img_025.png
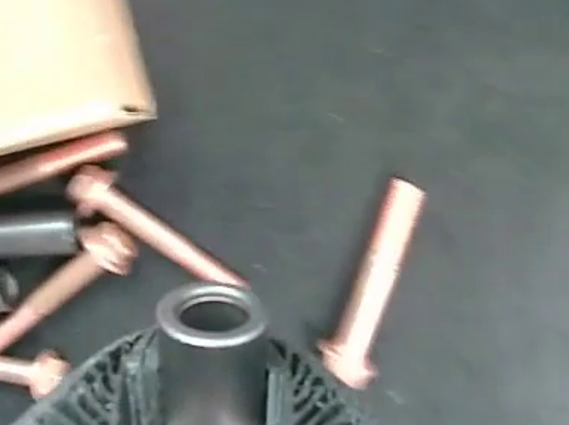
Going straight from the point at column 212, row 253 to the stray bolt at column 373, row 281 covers 6.1 centimeters.
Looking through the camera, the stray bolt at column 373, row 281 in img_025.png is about 24.3 centimeters away.
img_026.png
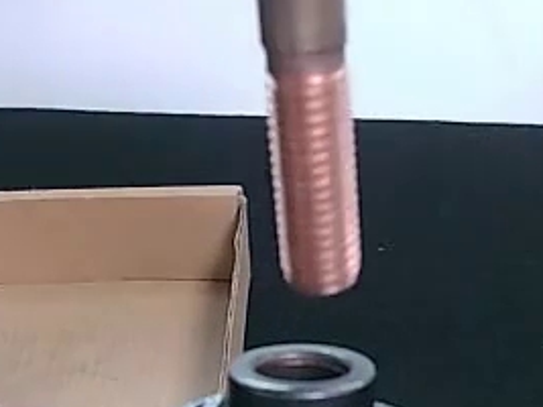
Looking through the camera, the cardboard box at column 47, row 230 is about 37.3 centimeters away.
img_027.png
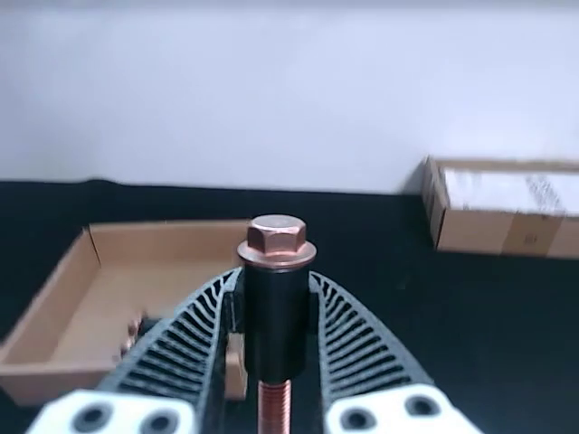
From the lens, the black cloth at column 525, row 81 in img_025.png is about 23.5 centimeters away.
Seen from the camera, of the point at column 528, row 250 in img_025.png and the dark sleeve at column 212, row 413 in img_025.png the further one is the point at column 528, row 250 in img_025.png.
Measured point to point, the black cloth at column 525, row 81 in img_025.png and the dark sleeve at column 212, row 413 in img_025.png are 17.0 centimeters apart.
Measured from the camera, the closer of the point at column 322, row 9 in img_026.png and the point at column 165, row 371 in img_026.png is the point at column 322, row 9 in img_026.png.
